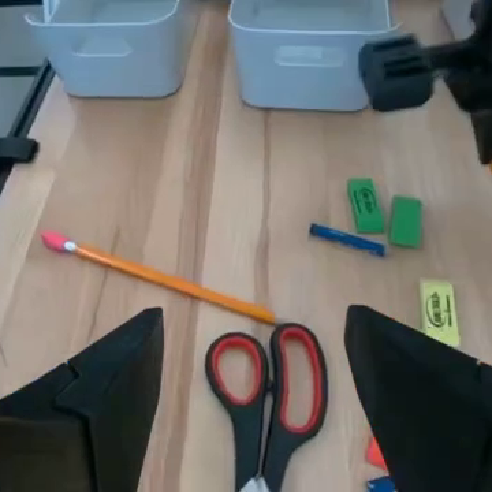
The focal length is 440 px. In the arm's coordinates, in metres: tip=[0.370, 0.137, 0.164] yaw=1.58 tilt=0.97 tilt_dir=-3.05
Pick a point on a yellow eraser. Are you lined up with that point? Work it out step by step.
Yellow eraser: pixel (435, 289)
Spot straight below the gripper: (264, 453)
Offset right in the picture ≈ 0.121 m
Offset up in the picture ≈ 0.102 m
Picture right, in the arm's axes = (cos(yaw), sin(yaw)) = (cos(1.58), sin(1.58)) = (-0.009, 1.000)
Picture up, in the arm's axes = (-sin(yaw), cos(yaw)) = (-1.000, -0.009)
Move = offset right · picture right + offset up · picture up = 0.121 · (-0.009, 1.000) + 0.102 · (-1.000, -0.009) = (-0.103, 0.120) m
Goal = tip + move = (0.370, 0.137) + (-0.103, 0.120) = (0.267, 0.257) m
Length of the move = √((-0.103)² + 0.120²) = 0.158 m
Lined up (within 0.02 m)? 0.158 ≥ 0.02, so no
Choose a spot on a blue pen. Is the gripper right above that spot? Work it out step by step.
Blue pen: pixel (320, 231)
Spot straight below the gripper: (264, 453)
Offset right in the picture ≈ 0.050 m
Offset up in the picture ≈ 0.151 m
Picture right, in the arm's axes = (cos(yaw), sin(yaw)) = (cos(1.58), sin(1.58)) = (-0.009, 1.000)
Picture up, in the arm's axes = (-sin(yaw), cos(yaw)) = (-1.000, -0.009)
Move = offset right · picture right + offset up · picture up = 0.050 · (-0.009, 1.000) + 0.151 · (-1.000, -0.009) = (-0.151, 0.049) m
Goal = tip + move = (0.370, 0.137) + (-0.151, 0.049) = (0.219, 0.186) m
Length of the move = √((-0.151)² + 0.049²) = 0.159 m
Lined up (within 0.02 m)? 0.159 ≥ 0.02, so no
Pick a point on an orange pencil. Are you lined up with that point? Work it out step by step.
Orange pencil: pixel (59, 243)
Spot straight below the gripper: (264, 453)
Offset right in the picture ≈ -0.147 m
Offset up in the picture ≈ 0.148 m
Picture right, in the arm's axes = (cos(yaw), sin(yaw)) = (cos(1.58), sin(1.58)) = (-0.009, 1.000)
Picture up, in the arm's axes = (-sin(yaw), cos(yaw)) = (-1.000, -0.009)
Move = offset right · picture right + offset up · picture up = -0.147 · (-0.009, 1.000) + 0.148 · (-1.000, -0.009) = (-0.147, -0.148) m
Goal = tip + move = (0.370, 0.137) + (-0.147, -0.148) = (0.223, -0.011) m
Length of the move = √((-0.147)² + (-0.148)²) = 0.209 m
Lined up (within 0.02 m)? 0.209 ≥ 0.02, so no
